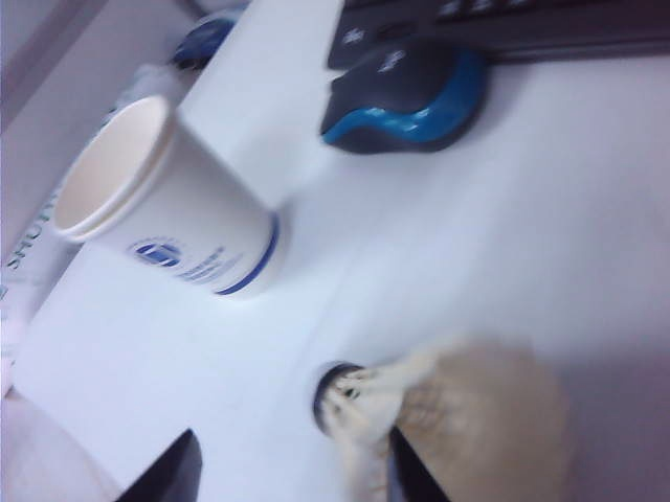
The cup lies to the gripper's left.
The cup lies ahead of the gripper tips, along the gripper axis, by 4 inches.
